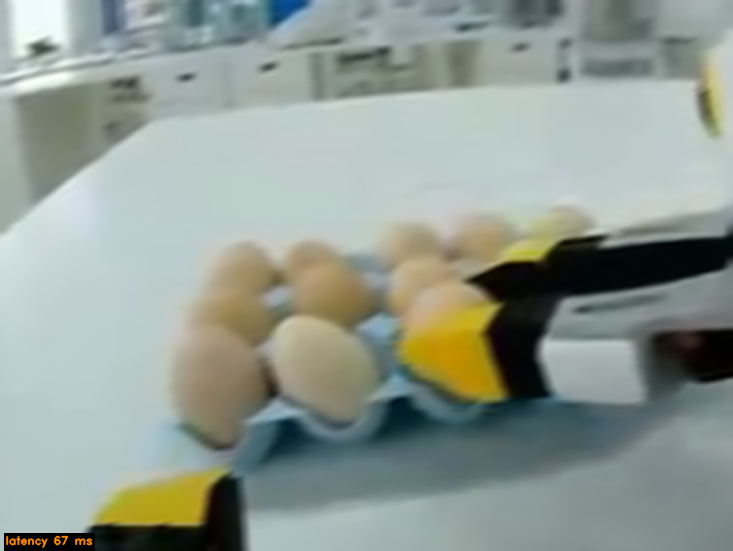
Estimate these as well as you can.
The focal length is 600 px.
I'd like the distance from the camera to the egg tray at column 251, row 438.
0.226 metres.
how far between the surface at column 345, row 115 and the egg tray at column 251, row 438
0.798 metres.
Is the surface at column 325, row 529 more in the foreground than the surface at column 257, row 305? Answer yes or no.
Yes.
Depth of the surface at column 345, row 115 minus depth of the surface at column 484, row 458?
0.724 metres.
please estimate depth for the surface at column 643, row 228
0.217 metres.
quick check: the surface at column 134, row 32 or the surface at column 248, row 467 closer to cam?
The surface at column 248, row 467.
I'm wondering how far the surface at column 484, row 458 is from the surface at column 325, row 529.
0.071 metres.
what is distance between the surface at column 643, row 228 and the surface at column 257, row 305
0.173 metres.
